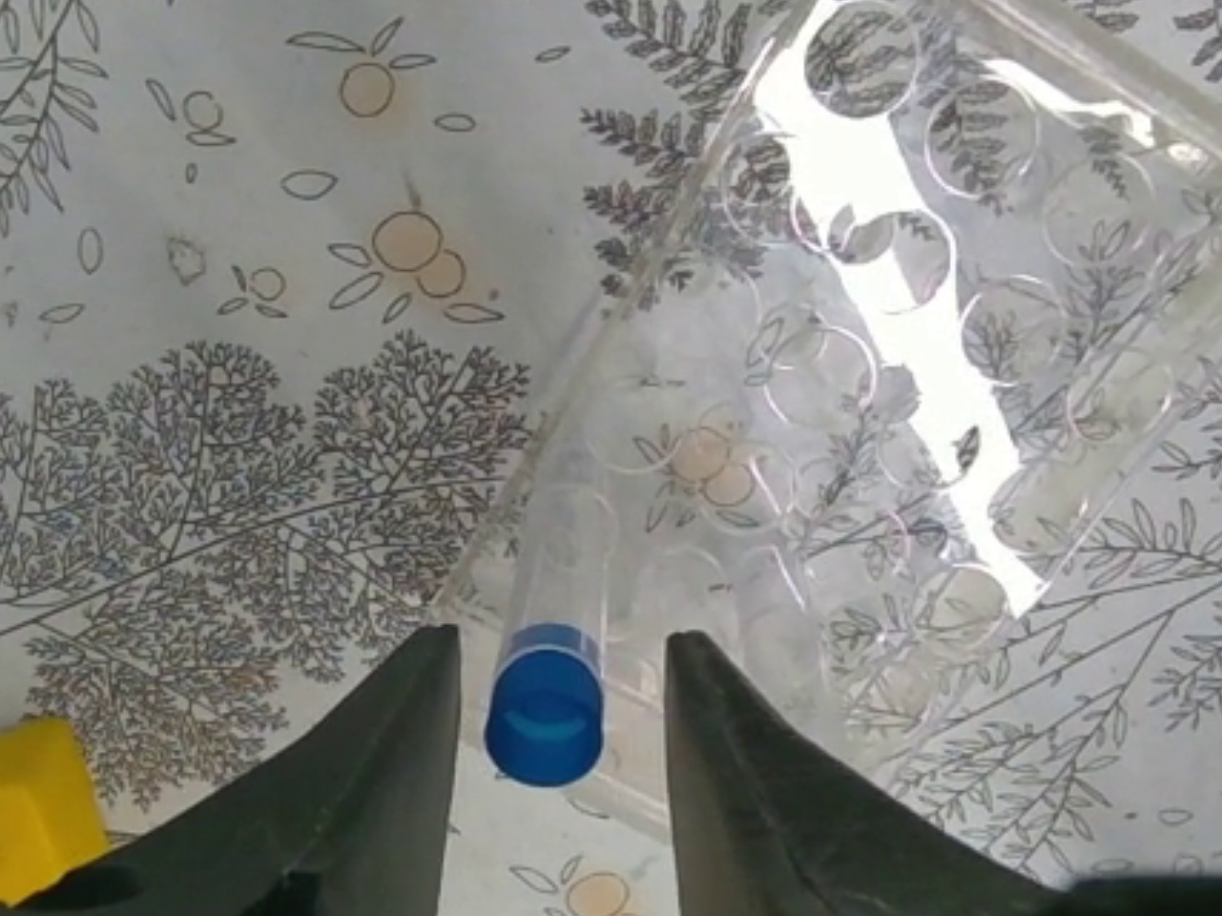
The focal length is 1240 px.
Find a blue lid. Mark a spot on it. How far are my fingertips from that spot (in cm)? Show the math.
Where the fingertips would meet: pixel (563, 652), depth ≈ 14.9 cm
Blue lid: pixel (545, 697), depth ≈ 13.2 cm
Ahead = object depth - fingertip depth = 13.2 - 14.9 = -1.7 cm
Right of the fingertips ≈ -0.2 cm
Down from the fingertips ≈ 0.3 cm
Total distance = √(ahead² + right² + down²) = √((-1.7)² + (-0.2)² + 0.3²) = 1.7 cm
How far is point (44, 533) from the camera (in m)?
0.220
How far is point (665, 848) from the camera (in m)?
0.240
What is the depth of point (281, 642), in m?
0.226
